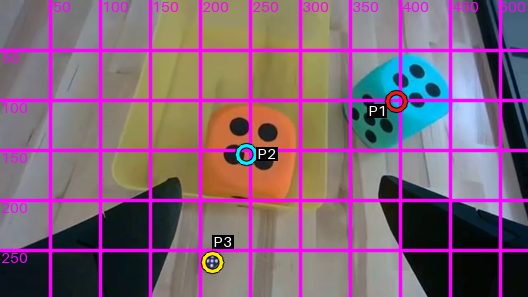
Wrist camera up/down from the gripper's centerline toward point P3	down
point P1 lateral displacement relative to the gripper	4.9 in to the right
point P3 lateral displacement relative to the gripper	2.3 in to the left
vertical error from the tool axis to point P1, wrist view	0.2 in up
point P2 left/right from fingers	0.9 in to the left
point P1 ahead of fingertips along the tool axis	6.8 in
